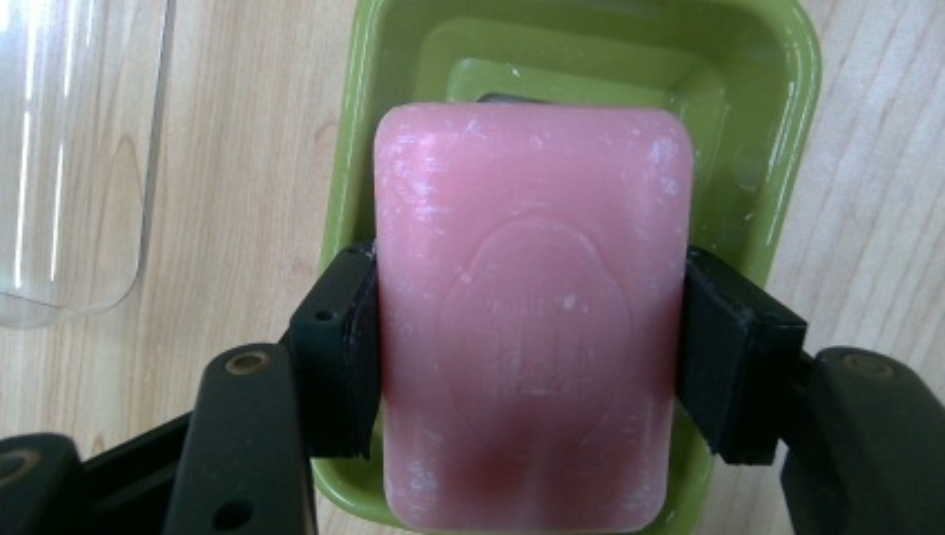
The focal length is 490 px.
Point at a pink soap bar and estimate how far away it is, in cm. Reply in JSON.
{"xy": [533, 192], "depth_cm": 6.9}
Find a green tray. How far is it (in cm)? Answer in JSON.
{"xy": [714, 61], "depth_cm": 10.4}
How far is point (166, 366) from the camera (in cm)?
15.8
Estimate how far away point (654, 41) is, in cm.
10.5
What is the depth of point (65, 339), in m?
0.16
